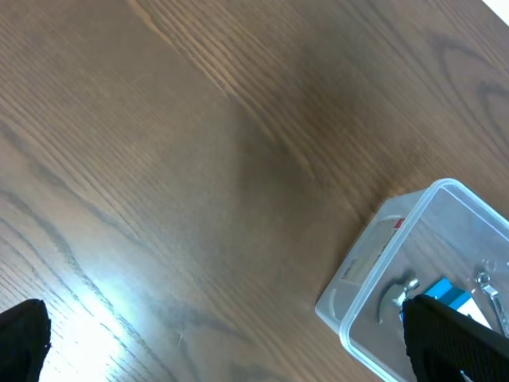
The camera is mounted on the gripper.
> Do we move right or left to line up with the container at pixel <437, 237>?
Right.
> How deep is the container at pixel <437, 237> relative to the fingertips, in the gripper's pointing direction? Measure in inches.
10.9 in.
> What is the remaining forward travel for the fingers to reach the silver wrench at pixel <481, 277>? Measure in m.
0.259 m.
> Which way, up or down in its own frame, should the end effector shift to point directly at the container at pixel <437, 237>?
Down.
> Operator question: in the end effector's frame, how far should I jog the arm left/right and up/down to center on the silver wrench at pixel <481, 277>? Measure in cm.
29.9 cm right; 20.6 cm down.
